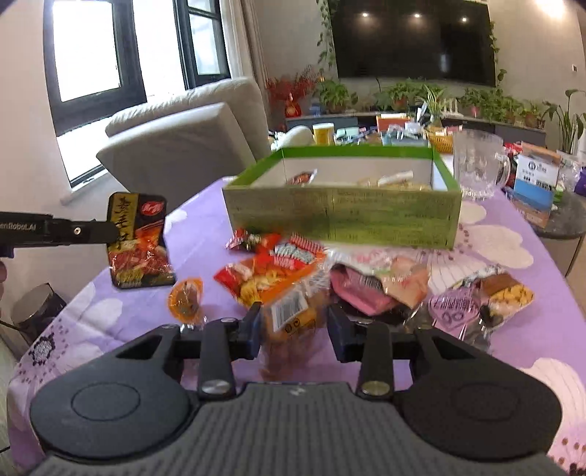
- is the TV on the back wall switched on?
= No, its screen is dark.
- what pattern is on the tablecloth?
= Flowers, mostly white on purple.
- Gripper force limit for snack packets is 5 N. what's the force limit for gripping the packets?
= 5 N
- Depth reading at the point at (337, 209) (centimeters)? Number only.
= 29.2
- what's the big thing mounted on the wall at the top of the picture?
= It's a flat-screen TV with a black screen.
